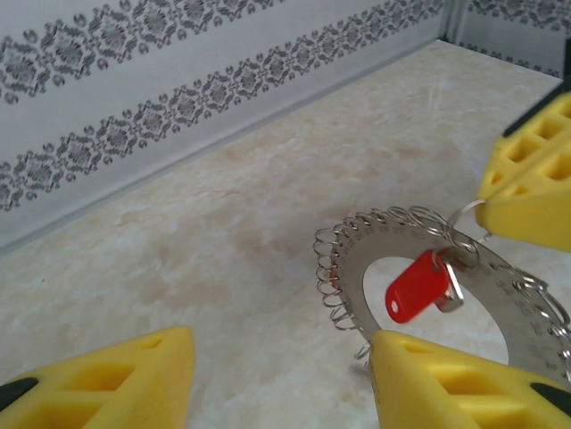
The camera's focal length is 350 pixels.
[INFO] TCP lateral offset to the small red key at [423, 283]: 2.7 inches right.
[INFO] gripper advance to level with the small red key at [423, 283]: 2.7 inches.
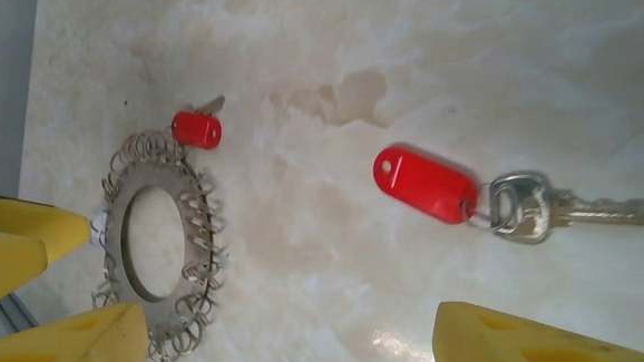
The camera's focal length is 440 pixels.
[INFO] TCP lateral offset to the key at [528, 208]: 3.4 inches right.
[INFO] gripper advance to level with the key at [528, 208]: 2.5 inches.
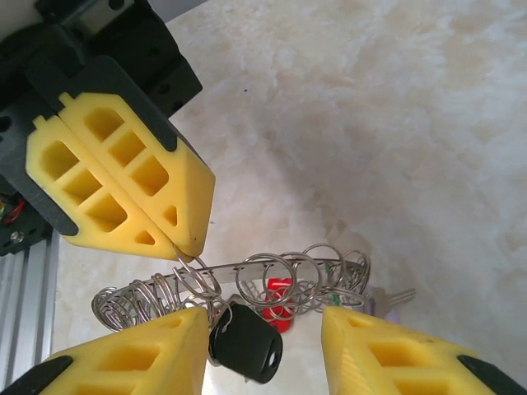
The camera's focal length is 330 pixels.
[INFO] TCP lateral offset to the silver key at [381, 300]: 3.2 inches right.
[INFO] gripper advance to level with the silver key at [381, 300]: 4.1 inches.
